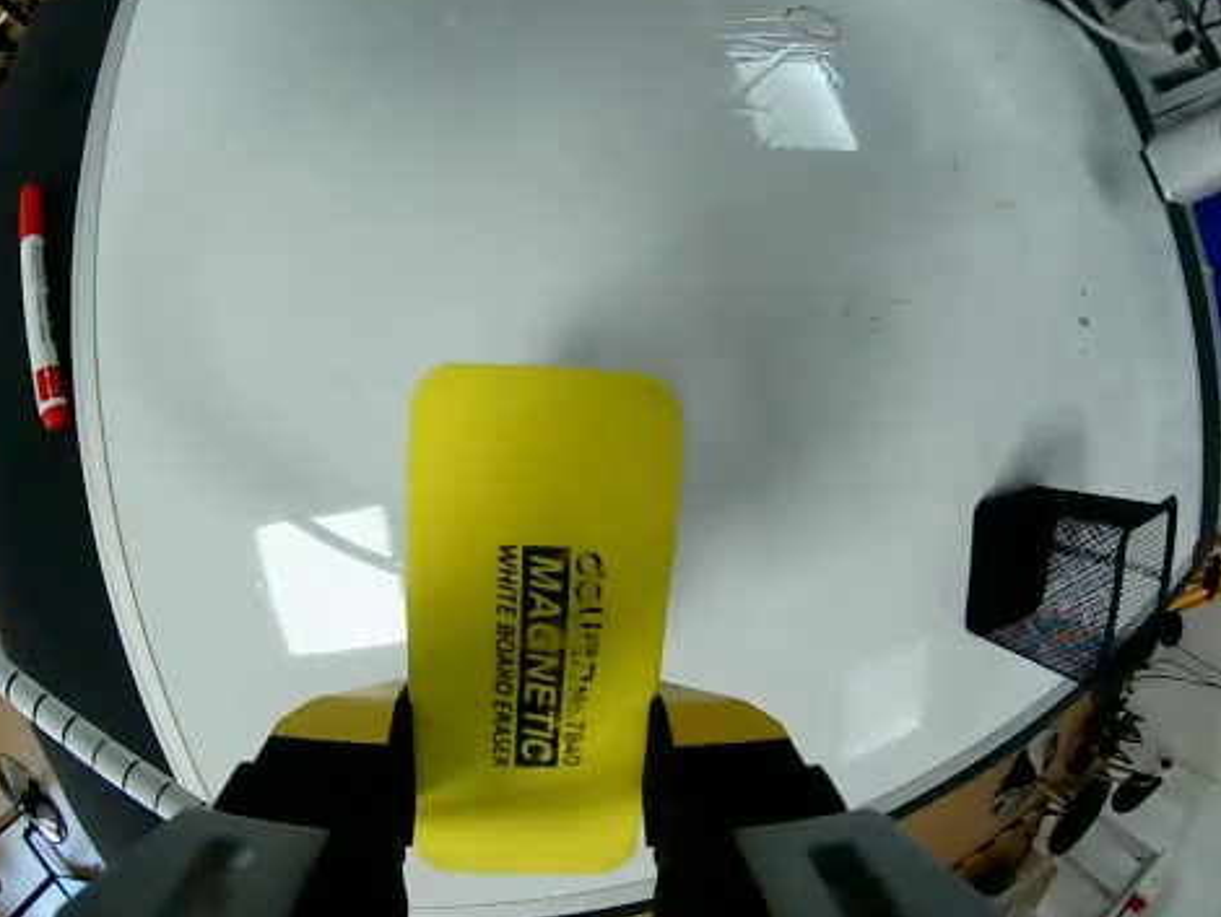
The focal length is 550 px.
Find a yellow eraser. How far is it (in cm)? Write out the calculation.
Position in the image: (544, 468)
Opposite edges: (407, 615), (664, 626)
Size in the image = √((664 - 407)² + (626 - 615)²) = 257 px
Actual size ≈ 4.7 cm
Depth = focal length × actual size / size in the image = 550 × 4.7 / 257 = 10.1 cm
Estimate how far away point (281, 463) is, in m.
0.194
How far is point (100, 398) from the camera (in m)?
0.189
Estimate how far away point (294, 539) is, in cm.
19.5
